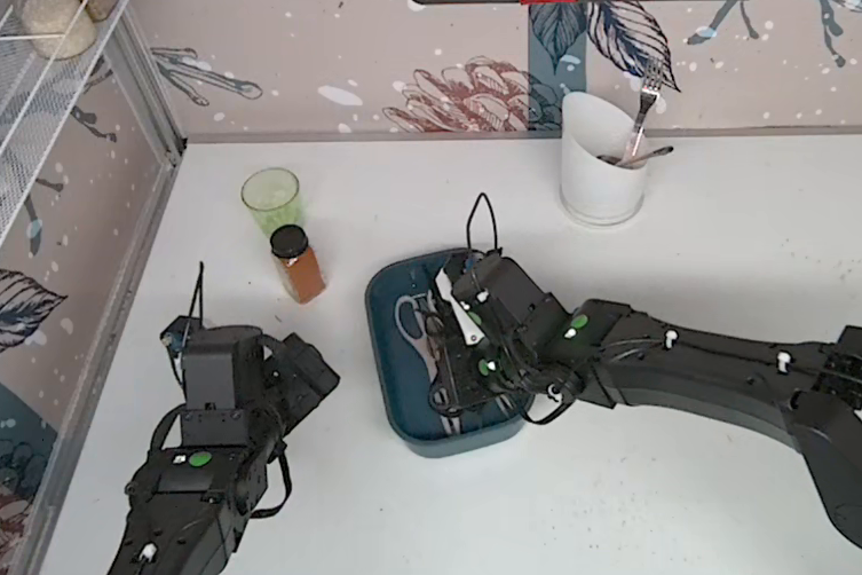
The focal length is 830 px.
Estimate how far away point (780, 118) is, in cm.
126.0
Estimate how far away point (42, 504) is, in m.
0.940
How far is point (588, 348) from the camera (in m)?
0.667
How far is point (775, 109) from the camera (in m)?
1.247
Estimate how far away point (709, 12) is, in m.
1.151
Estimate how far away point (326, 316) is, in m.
1.030
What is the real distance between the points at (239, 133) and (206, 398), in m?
0.694
